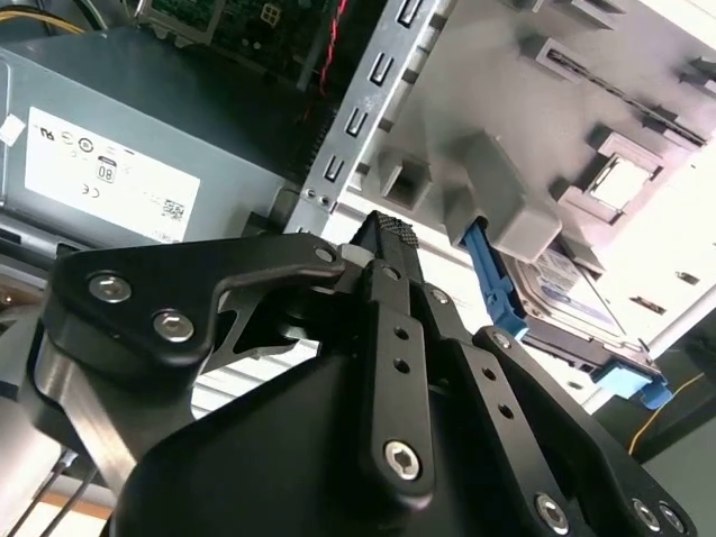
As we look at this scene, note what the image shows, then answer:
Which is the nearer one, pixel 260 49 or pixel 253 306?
pixel 253 306

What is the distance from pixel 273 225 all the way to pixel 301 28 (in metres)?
0.16

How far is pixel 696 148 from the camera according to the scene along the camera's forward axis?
1.040 feet

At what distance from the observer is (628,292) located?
1.395 feet

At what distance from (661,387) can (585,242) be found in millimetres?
155

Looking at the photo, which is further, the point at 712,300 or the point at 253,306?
the point at 712,300

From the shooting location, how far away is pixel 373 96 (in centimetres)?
17.1

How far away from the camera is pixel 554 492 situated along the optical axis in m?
0.07

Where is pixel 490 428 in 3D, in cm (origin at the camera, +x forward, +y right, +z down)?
(7.8, 2.3, 2.8)

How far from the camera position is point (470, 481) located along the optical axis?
0.243 ft

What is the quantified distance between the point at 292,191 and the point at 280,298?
4.42 inches

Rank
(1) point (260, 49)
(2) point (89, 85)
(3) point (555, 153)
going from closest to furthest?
(2) point (89, 85) → (1) point (260, 49) → (3) point (555, 153)

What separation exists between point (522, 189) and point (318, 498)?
0.22 m

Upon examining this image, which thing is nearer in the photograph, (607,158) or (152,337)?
(152,337)

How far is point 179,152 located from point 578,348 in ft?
0.79

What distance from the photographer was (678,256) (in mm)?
401

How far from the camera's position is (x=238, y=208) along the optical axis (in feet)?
0.71

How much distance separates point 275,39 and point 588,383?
460 millimetres

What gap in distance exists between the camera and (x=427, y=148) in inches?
13.83

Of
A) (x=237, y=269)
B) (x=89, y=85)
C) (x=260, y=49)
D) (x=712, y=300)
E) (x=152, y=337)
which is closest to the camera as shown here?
(x=152, y=337)

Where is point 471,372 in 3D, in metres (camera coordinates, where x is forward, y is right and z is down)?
(0.091, 0.023, 0.021)

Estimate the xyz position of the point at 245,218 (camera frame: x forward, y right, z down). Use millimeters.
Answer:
(218, -55, -24)

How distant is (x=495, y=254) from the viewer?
30.6 centimetres
